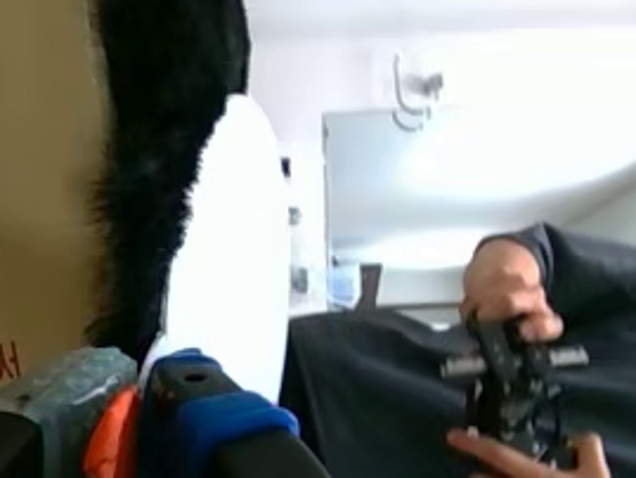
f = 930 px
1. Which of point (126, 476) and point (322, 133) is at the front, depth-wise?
point (126, 476)
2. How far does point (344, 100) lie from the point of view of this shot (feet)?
9
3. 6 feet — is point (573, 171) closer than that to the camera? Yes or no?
No.
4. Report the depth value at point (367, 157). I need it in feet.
9
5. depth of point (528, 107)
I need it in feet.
9
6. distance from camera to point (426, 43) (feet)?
9
